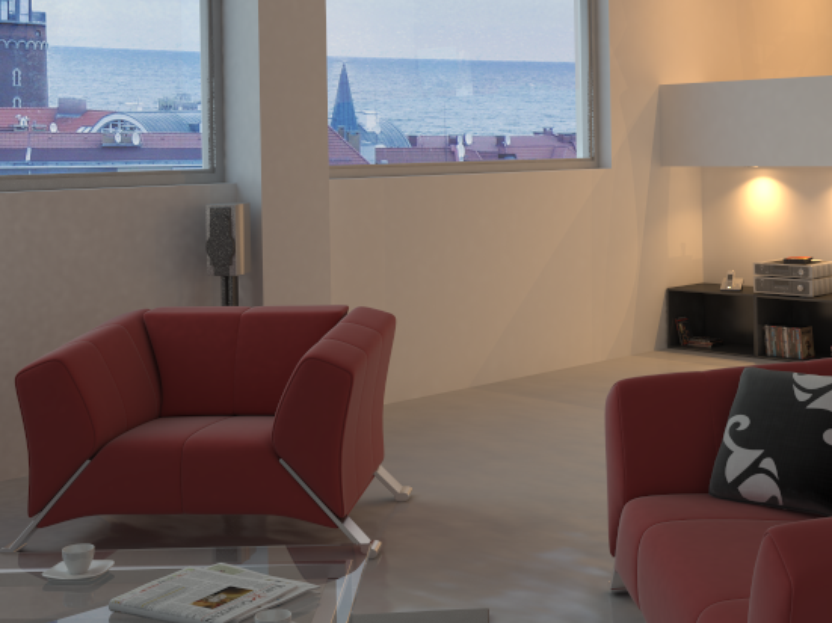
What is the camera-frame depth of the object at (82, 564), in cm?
338.4
